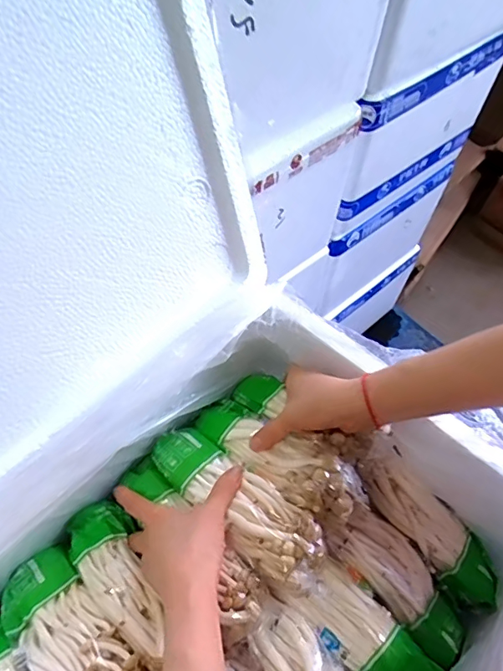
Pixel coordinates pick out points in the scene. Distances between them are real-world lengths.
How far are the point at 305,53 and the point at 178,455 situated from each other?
1.522ft

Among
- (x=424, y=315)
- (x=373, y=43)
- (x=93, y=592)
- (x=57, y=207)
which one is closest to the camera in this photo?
(x=57, y=207)

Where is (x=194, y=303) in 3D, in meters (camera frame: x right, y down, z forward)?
(-0.055, -0.031, 0.461)

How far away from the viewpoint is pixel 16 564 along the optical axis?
444 mm

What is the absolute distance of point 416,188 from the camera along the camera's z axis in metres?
0.996

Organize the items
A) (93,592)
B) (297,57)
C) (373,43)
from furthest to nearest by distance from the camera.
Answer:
(373,43) > (297,57) > (93,592)

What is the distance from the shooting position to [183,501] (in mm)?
475

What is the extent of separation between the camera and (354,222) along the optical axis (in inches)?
35.73

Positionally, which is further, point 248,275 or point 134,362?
point 248,275

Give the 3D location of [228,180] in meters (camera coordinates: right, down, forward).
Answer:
(-0.020, -0.137, 0.423)

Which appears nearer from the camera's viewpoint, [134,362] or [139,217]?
[139,217]

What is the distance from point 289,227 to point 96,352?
428 mm

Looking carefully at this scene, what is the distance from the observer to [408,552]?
0.471 metres

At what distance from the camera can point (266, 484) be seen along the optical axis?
1.515ft

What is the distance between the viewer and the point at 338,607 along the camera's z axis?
1.445 ft

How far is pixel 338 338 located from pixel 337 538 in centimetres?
19.9

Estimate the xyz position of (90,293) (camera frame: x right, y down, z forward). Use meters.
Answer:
(-0.127, -0.033, 0.379)

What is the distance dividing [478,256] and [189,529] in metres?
1.682

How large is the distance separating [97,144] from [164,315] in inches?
6.14

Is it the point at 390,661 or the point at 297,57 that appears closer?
the point at 390,661

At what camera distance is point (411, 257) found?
1.244m

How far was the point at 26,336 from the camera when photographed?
35.5 centimetres

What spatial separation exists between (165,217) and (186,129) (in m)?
0.072
